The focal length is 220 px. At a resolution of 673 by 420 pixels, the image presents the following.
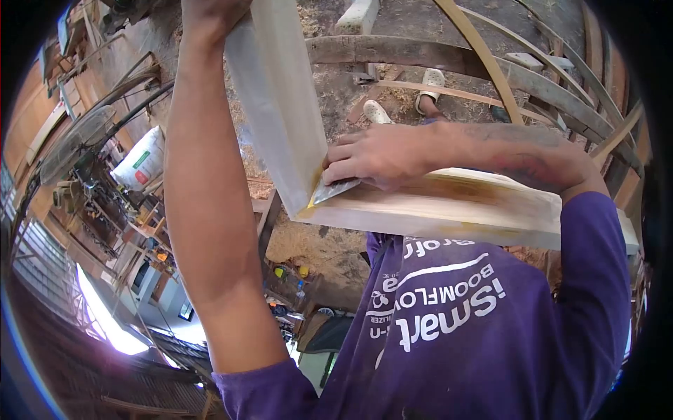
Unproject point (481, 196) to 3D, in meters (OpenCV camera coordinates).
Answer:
(0.234, -0.027, 0.271)

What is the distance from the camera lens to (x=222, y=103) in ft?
0.48

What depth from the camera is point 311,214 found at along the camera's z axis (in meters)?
0.34

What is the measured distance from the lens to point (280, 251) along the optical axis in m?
2.36

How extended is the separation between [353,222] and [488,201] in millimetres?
219

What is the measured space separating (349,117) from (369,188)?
1.01 meters

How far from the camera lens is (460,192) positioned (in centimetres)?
28.3

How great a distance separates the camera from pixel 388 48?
0.25m

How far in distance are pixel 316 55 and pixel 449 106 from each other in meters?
1.01

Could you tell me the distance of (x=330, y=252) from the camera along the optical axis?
8.325 ft

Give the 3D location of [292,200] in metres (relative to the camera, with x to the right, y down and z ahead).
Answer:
(-0.054, -0.021, 0.325)

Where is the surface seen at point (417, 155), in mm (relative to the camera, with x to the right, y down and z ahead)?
(103, -68, 228)

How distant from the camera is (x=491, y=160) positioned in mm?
186

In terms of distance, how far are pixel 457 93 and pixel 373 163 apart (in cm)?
72.6

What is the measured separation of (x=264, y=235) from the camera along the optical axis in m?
1.73

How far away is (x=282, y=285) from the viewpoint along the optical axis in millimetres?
2188
